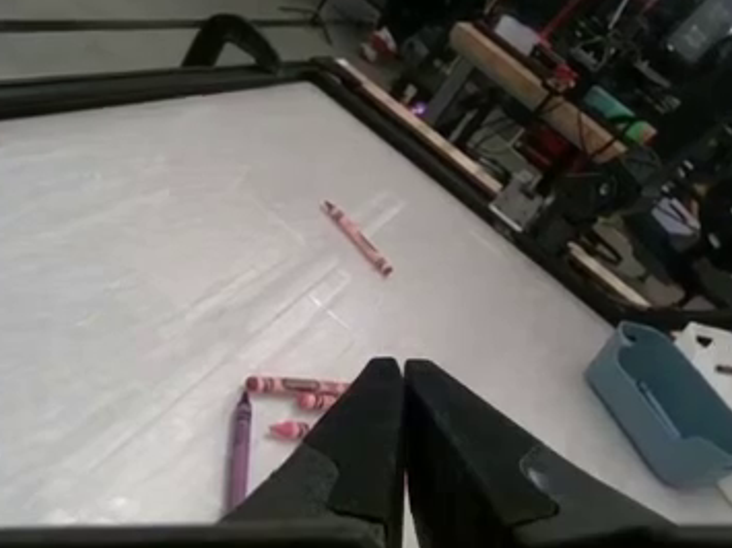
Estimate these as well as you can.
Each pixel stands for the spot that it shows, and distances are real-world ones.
how far between the spot at [153, 126] and the spot at [475, 386]
Tell me briefly.
Answer: approx 34.0 centimetres
how far between the spot at [328, 213] and the spot at [621, 215]
Tell me briefly.
Answer: approx 36.0 centimetres
how far between the spot at [5, 353] and the spot at [609, 320]
Tell me briefly.
Answer: approx 71.2 centimetres
